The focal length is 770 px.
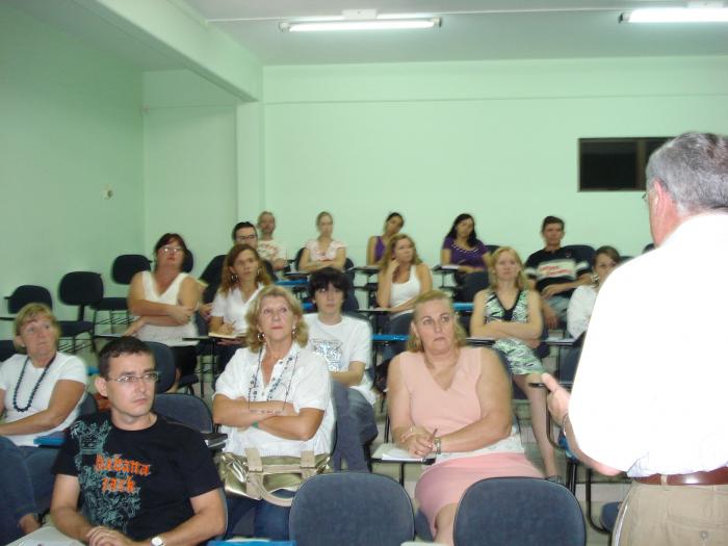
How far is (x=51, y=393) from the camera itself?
3457mm

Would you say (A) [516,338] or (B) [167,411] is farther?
(A) [516,338]

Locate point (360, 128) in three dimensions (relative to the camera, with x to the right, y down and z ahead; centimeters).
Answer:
(-4, -173, 922)

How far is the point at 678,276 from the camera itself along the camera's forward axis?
133cm

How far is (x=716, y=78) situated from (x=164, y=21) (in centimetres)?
616

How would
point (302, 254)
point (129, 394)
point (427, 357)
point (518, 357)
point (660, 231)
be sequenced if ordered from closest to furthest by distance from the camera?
point (660, 231), point (129, 394), point (427, 357), point (518, 357), point (302, 254)

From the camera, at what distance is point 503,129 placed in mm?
9047

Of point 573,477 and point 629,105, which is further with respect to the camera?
point 629,105

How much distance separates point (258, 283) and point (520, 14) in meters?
3.76

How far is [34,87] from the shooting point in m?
7.42

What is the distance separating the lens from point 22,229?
7203 millimetres

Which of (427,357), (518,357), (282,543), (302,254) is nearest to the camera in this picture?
(282,543)

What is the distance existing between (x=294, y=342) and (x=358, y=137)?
625cm

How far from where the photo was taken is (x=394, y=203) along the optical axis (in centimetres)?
926

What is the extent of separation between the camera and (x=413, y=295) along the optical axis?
19.9 feet

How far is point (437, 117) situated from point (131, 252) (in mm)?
4048

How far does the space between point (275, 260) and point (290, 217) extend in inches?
58.5

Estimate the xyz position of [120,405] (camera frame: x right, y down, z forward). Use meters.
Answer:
(-0.77, 0.42, 2.43)

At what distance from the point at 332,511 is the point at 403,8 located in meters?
5.37

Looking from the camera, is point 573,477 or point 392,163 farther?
point 392,163

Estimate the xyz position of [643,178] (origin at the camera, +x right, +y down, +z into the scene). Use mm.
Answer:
(3198, -1084, 8828)

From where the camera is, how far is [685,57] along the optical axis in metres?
8.80

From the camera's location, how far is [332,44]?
26.8ft
